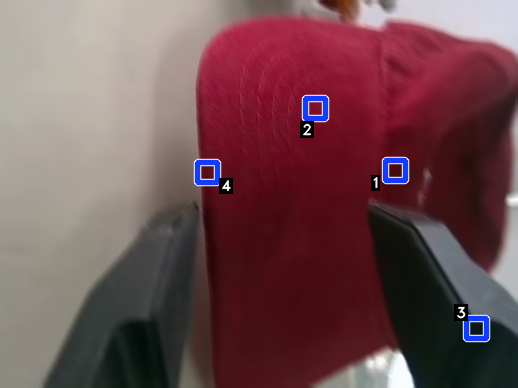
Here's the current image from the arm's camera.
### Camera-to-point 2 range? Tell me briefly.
119 mm.

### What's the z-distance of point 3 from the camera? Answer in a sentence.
Point 3 sits about 62 mm away.

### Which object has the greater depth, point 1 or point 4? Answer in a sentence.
Point 1 is further.

